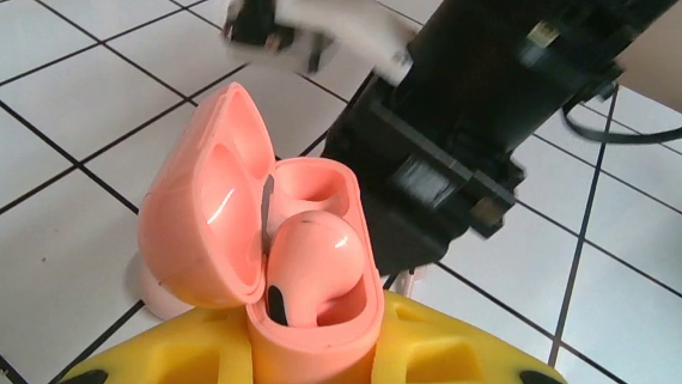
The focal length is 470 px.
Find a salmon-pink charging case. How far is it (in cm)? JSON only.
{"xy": [201, 205], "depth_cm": 6.1}
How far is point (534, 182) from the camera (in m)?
0.385
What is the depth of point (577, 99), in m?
0.165
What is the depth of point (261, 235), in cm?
8.0
